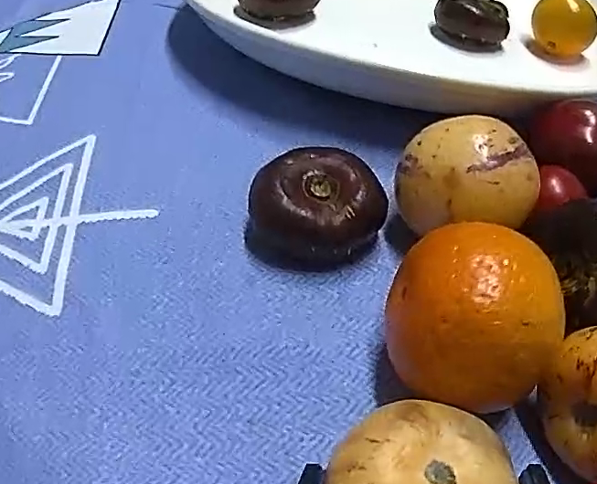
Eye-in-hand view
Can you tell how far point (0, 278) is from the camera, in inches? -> About 6.6 in from the camera.
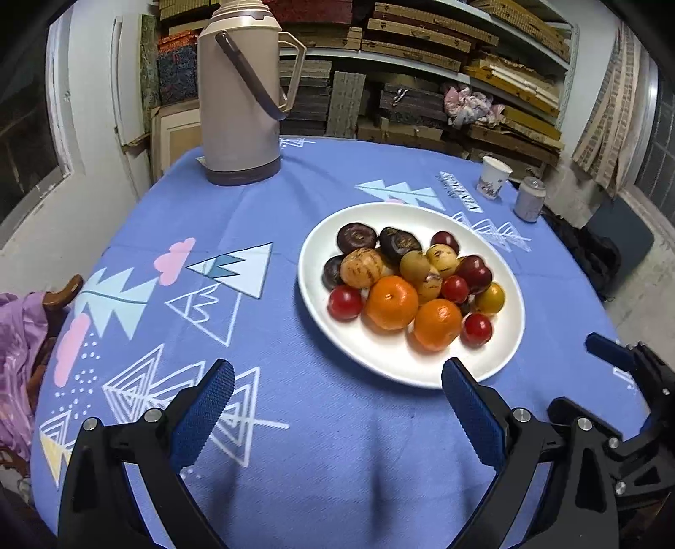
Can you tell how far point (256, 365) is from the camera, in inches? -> About 8.5 in from the camera.
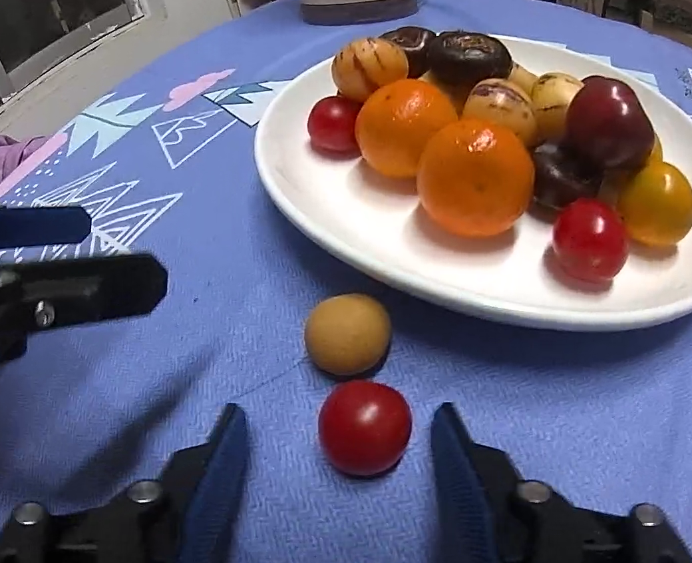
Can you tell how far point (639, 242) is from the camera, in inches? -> About 5.9 in from the camera.
